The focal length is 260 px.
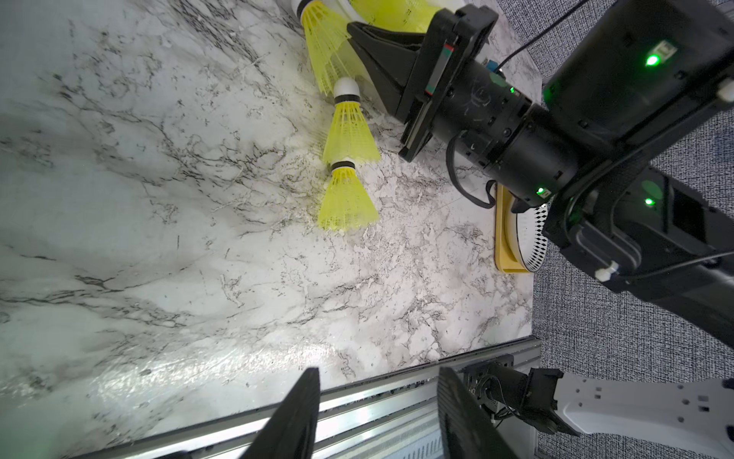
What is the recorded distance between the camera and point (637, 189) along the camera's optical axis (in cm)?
15.5

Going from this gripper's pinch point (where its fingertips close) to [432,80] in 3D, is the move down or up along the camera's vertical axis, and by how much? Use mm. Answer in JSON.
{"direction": "up", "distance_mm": 145}

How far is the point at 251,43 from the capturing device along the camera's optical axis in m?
0.234

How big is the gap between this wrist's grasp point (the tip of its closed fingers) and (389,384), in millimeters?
284

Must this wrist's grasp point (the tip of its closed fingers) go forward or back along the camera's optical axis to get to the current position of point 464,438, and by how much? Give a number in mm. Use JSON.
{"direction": "back", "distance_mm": 29}

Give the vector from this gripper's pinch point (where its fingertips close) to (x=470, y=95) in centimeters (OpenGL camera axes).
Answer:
(6.4, 13.6, -7.4)

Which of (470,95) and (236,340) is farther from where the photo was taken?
(236,340)

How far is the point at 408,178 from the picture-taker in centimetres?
37.1

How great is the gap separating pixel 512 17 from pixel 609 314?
73.3 cm

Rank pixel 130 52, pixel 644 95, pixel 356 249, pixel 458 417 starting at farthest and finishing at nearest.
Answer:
pixel 356 249 → pixel 130 52 → pixel 644 95 → pixel 458 417

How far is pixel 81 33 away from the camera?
168 mm

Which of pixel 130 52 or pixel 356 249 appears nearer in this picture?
pixel 130 52

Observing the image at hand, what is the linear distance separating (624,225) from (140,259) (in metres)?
0.322

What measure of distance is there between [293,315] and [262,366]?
0.161 ft

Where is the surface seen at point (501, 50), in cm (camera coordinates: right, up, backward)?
(29.3, 39.4, -58.6)

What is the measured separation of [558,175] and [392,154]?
21.7cm

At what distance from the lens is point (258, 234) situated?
23.8 cm

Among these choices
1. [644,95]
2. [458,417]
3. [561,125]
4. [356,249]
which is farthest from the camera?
[356,249]

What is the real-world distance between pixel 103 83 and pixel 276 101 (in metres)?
0.119

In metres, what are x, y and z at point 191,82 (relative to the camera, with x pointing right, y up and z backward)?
(-0.147, 0.114, -0.205)

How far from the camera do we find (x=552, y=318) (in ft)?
2.360

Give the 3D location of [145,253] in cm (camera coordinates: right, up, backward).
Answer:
(-16.7, -1.3, -18.7)

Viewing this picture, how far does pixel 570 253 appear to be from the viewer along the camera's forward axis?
17.2cm

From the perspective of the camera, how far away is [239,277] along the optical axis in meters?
0.228

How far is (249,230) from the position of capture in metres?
0.233

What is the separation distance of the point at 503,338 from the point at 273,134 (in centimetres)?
59.5

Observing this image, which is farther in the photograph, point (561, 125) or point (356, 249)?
point (356, 249)
